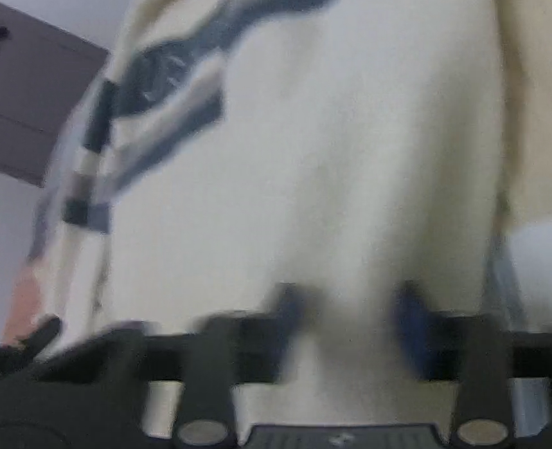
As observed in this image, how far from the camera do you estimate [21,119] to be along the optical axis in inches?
74.48

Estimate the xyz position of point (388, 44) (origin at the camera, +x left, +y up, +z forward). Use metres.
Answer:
(-0.048, 0.078, 0.196)

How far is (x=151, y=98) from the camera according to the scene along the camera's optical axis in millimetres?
463

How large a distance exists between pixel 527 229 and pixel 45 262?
0.83 meters

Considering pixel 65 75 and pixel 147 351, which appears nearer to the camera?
pixel 147 351

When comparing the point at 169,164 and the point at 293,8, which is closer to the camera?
the point at 293,8

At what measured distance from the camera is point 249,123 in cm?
26.8

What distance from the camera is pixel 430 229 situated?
0.480ft

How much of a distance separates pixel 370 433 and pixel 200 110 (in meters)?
0.33

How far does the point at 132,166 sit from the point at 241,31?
0.590ft

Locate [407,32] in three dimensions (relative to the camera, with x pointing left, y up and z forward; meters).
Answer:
(-0.055, 0.082, 0.189)

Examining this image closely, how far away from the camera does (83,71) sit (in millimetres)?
1669

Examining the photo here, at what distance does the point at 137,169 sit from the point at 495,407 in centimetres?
38.9

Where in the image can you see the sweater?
[337, 92]

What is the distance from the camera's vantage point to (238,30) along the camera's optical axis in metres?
0.30

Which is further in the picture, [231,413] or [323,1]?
[323,1]

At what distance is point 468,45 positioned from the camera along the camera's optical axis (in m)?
0.17

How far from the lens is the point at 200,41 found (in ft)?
1.43
